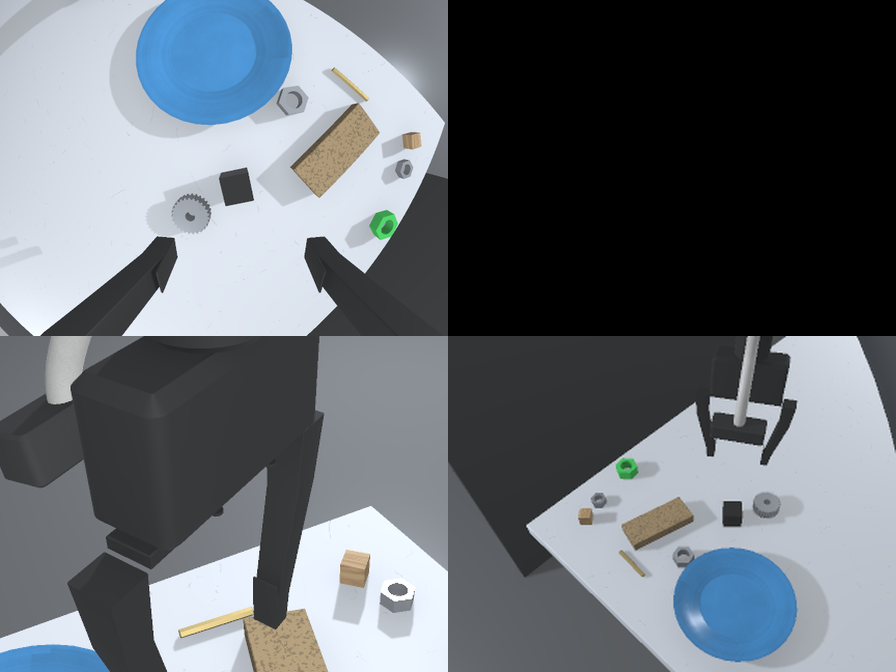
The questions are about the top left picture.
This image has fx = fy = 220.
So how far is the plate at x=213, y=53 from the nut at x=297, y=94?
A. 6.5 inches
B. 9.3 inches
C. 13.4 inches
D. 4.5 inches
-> D. 4.5 inches
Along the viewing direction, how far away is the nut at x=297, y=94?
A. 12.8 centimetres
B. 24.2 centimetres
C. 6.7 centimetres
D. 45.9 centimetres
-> B. 24.2 centimetres
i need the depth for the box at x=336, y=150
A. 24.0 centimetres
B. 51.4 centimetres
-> A. 24.0 centimetres
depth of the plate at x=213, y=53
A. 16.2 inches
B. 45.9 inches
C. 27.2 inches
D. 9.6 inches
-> D. 9.6 inches
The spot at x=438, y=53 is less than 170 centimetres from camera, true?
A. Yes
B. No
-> A. Yes
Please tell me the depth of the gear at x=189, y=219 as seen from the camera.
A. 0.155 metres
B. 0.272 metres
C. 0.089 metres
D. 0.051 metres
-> B. 0.272 metres
